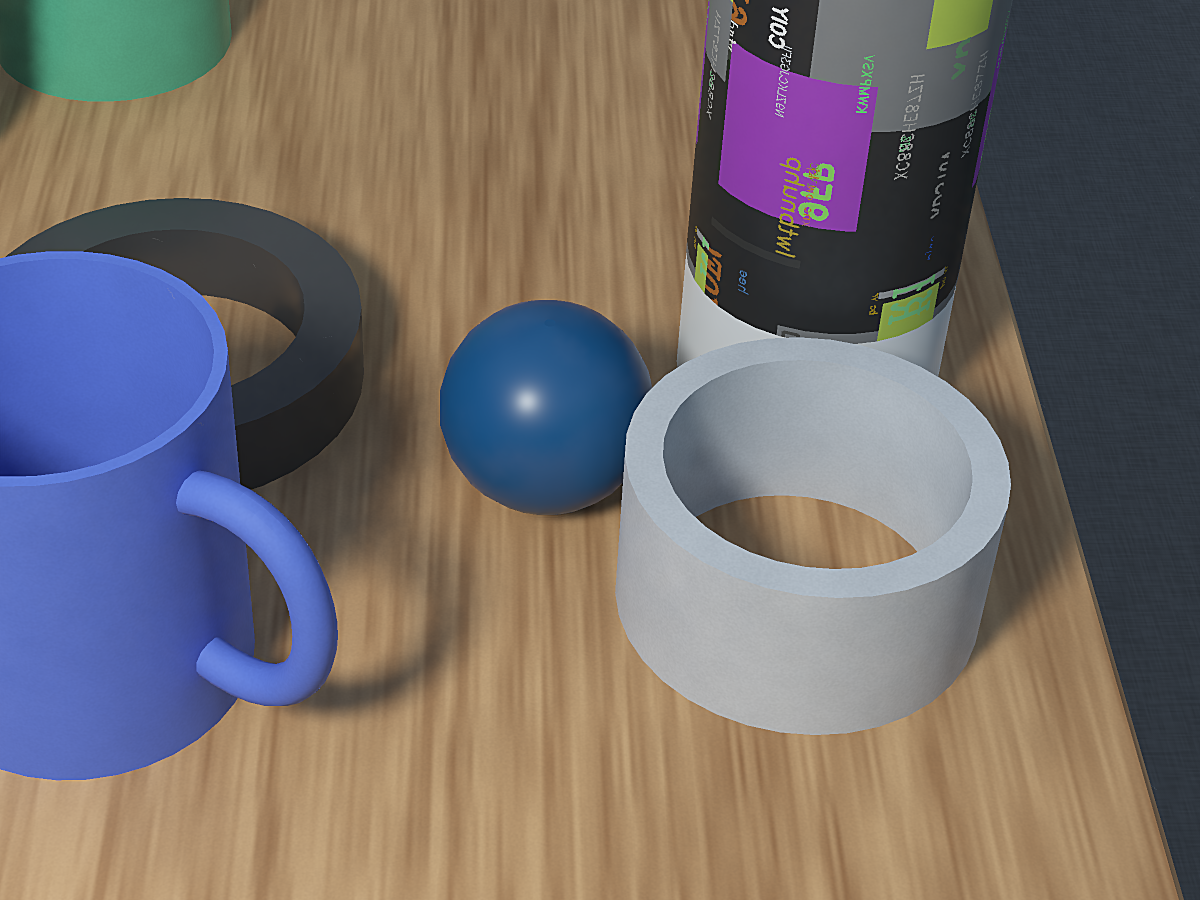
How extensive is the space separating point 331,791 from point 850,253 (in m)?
0.19

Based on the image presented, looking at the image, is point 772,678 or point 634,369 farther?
point 634,369

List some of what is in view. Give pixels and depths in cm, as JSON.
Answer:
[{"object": "mug", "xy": [131, 529], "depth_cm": 45.4}]

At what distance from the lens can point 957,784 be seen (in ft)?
1.67

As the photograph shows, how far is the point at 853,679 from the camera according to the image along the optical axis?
0.51m

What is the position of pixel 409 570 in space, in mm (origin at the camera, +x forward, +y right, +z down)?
(555, -50, 31)

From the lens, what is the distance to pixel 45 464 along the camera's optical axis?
53.2 cm

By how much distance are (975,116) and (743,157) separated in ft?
0.19

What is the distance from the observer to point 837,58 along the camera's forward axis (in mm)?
511

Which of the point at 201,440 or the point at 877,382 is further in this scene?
the point at 877,382

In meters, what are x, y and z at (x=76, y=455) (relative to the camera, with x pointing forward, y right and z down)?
(0.533, -0.131, 0.001)

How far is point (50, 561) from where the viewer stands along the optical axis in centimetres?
45.1

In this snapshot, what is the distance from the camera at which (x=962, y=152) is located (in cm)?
54.2

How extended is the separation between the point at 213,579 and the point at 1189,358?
49.67 inches

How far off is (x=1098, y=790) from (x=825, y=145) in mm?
170

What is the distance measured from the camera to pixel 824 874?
1.601ft

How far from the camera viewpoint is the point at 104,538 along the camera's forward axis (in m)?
0.45

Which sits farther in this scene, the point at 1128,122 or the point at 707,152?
the point at 1128,122
